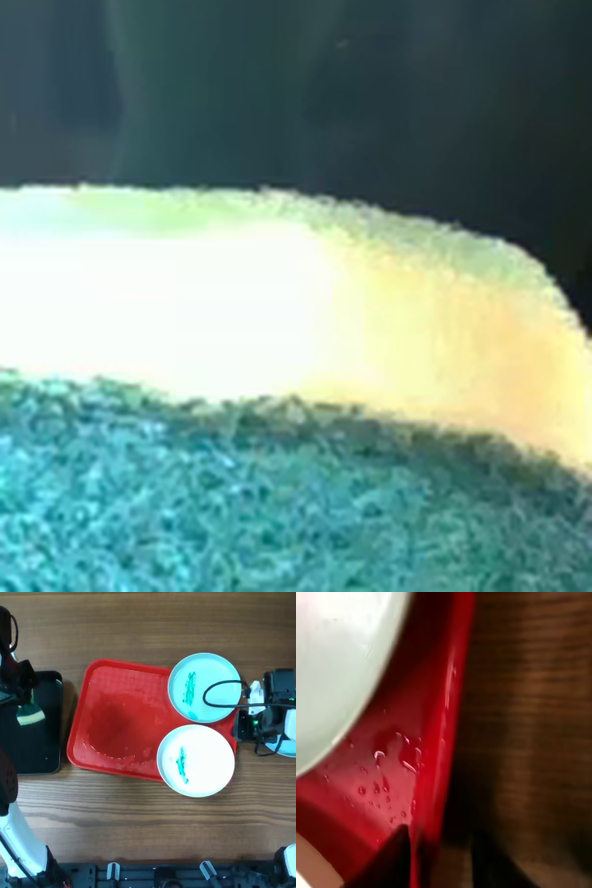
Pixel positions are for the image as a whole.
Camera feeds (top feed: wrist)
How far is the spot at pixel (519, 213) from the spot at pixel (205, 166), in cm? Reply in plain English. About 4.7 cm, straight-line.
Could you work out the distance between the spot at pixel (6, 64) and the spot at pixel (300, 166), in cm? Reply in plain English. Best guess: 4.5 cm.
How far is the spot at pixel (205, 166) from me, looking through this camera, in cm? Reply in plain English. I'd estimate 18.7 cm.
